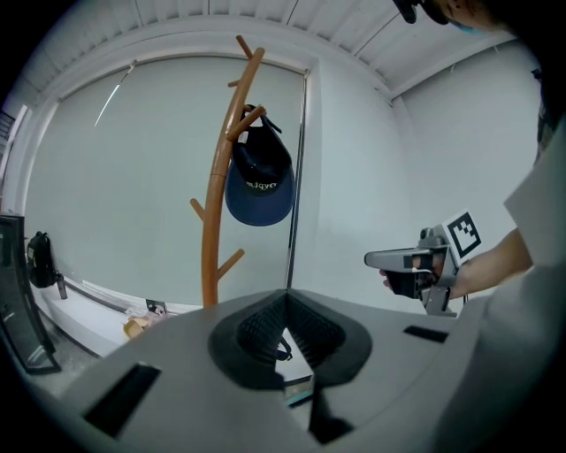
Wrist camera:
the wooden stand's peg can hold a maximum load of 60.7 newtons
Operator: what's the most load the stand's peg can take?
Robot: the peg can hold up to 60.7 newtons.
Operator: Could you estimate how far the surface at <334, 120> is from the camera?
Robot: 0.593 m
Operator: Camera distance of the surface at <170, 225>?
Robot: 0.597 m
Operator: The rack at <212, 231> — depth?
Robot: 0.220 m
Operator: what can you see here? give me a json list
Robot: ["wooden coat stand", "cap", "hand-held gripper", "black and white square marker", "person's arm", "black bag", "white wall"]
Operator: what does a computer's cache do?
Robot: it keeps often-used data close at hand so it can be fetched faster.
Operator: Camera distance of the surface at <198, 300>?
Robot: 0.664 m
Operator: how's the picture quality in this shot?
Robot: it's a bit soft and hazy, with strong fisheye distortion and dark corners.
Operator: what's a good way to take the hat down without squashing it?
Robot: grip it lightly by the brim
